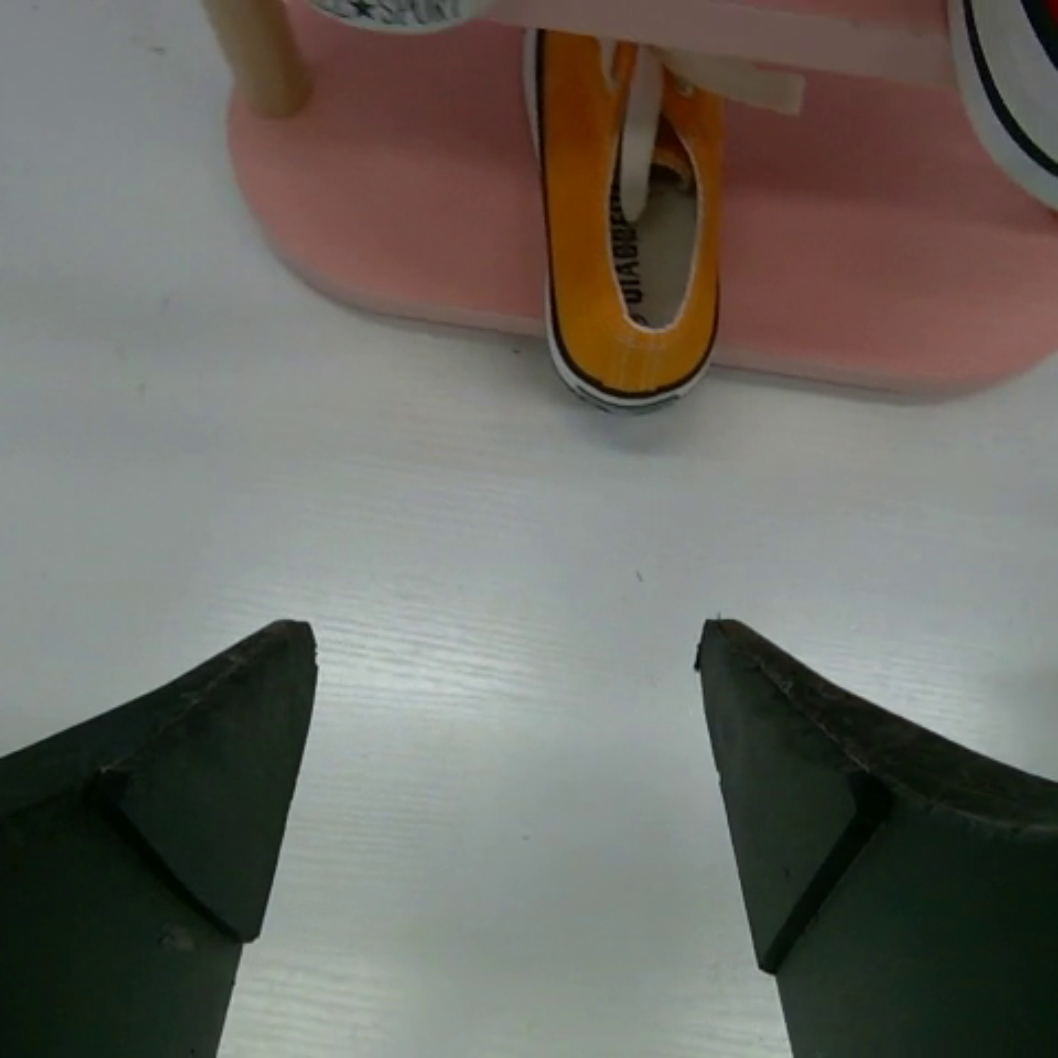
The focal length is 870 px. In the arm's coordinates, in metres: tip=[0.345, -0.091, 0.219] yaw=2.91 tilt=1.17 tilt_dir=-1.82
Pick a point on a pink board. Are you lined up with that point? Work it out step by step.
Pink board: at (889, 265)
Going straight down, the gripper lands at: (503, 725)
Error right in the picture: about 0.164 m
Error up in the picture: about 0.189 m
Picture right, in the arm's axes = (cos(yaw), sin(yaw)) = (cos(2.91), sin(2.91)) = (-0.973, 0.230)
Picture up, in the arm's axes = (-sin(yaw), cos(yaw)) = (-0.230, -0.973)
Move = error right * picture right + error up * picture up = 0.164 * (-0.973, 0.230) + 0.189 * (-0.230, -0.973) = (-0.203, -0.146) m
Goal = tip + move = (0.345, -0.091) + (-0.203, -0.146) = (0.142, -0.237) m
Distance to move = sqrt((-0.203)^2 + (-0.146)^2) = 0.250 m
Lined up (within 0.02 m)? 0.250 >= 0.02, so no
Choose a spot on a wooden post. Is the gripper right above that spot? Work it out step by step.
Wooden post: at (256, 31)
Going straight down, the gripper lands at: (503, 725)
Error right in the picture: about -0.097 m
Error up in the picture: about 0.255 m
Picture right, in the arm's axes = (cos(yaw), sin(yaw)) = (cos(2.91), sin(2.91)) = (-0.973, 0.230)
Picture up, in the arm's axes = (-sin(yaw), cos(yaw)) = (-0.230, -0.973)
Move = error right * picture right + error up * picture up = -0.097 * (-0.973, 0.230) + 0.255 * (-0.230, -0.973) = (0.036, -0.270) m
Goal = tip + move = (0.345, -0.091) + (0.036, -0.270) = (0.381, -0.361) m
Distance to move = sqrt(0.036^2 + (-0.270)^2) = 0.272 m
Lined up (within 0.02 m)? 0.272 >= 0.02, so no
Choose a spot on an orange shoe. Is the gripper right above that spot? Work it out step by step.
Orange shoe: at (629, 137)
Going straight down, the gripper lands at: (503, 725)
Error right in the picture: about 0.043 m
Error up in the picture: about 0.190 m
Picture right, in the arm's axes = (cos(yaw), sin(yaw)) = (cos(2.91), sin(2.91)) = (-0.973, 0.230)
Picture up, in the arm's axes = (-sin(yaw), cos(yaw)) = (-0.230, -0.973)
Move = error right * picture right + error up * picture up = 0.043 * (-0.973, 0.230) + 0.190 * (-0.230, -0.973) = (-0.086, -0.175) m
Goal = tip + move = (0.345, -0.091) + (-0.086, -0.175) = (0.259, -0.266) m
Distance to move = sqrt((-0.086)^2 + (-0.175)^2) = 0.195 m
Lined up (within 0.02 m)? 0.195 >= 0.02, so no
